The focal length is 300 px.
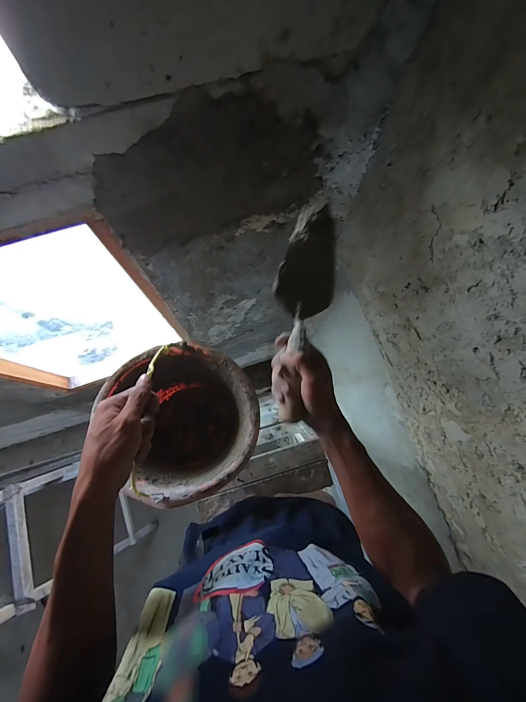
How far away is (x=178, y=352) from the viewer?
58.8 cm

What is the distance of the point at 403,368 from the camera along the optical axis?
0.912 metres

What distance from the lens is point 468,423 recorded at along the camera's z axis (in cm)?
68.8

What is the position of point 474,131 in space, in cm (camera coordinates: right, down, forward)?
(33.4, -34.7, 48.1)

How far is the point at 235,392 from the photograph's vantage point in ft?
2.006

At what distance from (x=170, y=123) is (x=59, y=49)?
177 millimetres

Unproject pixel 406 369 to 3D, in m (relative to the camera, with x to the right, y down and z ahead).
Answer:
(0.423, 0.056, 0.897)

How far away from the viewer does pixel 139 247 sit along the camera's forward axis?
0.801 meters

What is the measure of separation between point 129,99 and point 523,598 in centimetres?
122.8

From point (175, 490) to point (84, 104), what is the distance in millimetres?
636

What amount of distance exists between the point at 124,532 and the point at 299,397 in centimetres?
209.8

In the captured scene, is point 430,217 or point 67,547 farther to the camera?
point 430,217

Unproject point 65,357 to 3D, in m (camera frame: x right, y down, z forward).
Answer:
(-1.040, 0.037, 1.600)

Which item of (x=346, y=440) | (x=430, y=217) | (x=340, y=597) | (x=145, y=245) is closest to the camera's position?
(x=340, y=597)

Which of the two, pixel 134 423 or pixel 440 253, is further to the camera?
pixel 440 253

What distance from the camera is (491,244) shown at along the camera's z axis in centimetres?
51.4

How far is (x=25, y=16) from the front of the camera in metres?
0.370

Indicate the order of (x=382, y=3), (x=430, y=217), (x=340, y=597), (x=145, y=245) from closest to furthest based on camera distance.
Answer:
(x=340, y=597) < (x=382, y=3) < (x=430, y=217) < (x=145, y=245)

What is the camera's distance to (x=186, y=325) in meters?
1.364

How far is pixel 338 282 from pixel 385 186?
1.566 feet

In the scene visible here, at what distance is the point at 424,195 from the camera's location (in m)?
0.627

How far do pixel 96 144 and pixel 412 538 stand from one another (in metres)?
0.780
